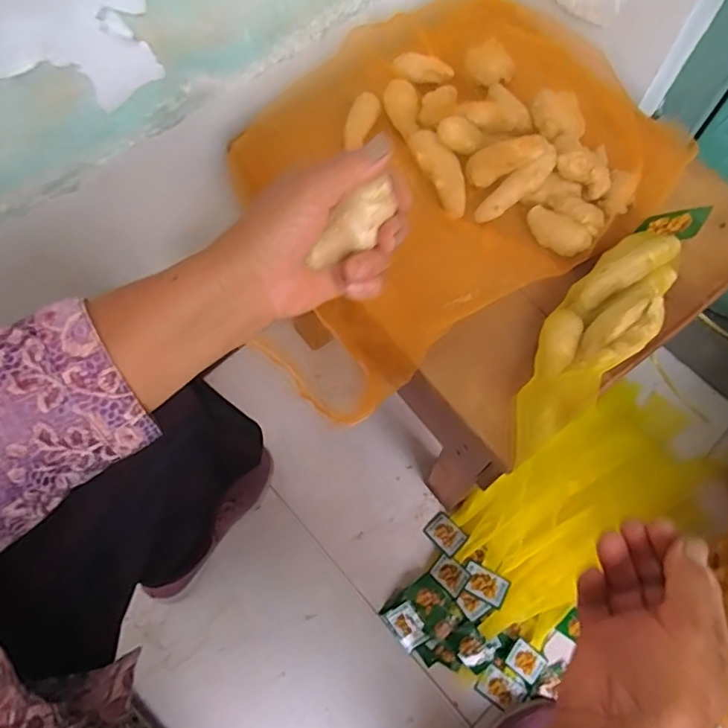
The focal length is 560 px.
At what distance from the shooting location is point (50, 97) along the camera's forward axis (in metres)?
0.459

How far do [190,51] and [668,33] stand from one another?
0.461m

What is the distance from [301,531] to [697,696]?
0.613 m

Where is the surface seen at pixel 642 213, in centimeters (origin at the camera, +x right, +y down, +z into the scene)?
(26.0, -14.1, 52.5)

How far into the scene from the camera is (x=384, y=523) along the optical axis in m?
0.810

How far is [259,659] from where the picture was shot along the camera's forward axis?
74.6 cm

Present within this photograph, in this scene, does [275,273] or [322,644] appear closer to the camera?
[275,273]

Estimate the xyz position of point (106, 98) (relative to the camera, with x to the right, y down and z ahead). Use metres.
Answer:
(-0.224, -0.230, 0.488)

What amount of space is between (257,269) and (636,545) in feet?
0.884

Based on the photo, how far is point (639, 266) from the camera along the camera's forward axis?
434 mm

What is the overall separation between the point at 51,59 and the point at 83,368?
0.956 feet

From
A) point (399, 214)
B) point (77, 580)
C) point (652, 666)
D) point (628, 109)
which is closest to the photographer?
point (652, 666)

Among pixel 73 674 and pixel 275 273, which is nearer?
pixel 275 273

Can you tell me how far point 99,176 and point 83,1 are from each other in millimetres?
152

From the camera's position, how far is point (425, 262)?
48.9 cm

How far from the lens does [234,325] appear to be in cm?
32.8

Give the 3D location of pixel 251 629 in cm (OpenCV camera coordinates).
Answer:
(-15.3, 35.9, 76.1)

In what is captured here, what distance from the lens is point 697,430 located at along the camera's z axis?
888mm

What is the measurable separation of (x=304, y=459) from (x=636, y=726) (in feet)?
2.073

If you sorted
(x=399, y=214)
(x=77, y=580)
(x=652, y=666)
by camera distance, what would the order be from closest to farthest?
(x=652, y=666) → (x=399, y=214) → (x=77, y=580)

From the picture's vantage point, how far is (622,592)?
0.331m

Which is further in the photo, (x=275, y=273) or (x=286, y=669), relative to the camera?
(x=286, y=669)

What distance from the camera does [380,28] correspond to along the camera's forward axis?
56.2 cm
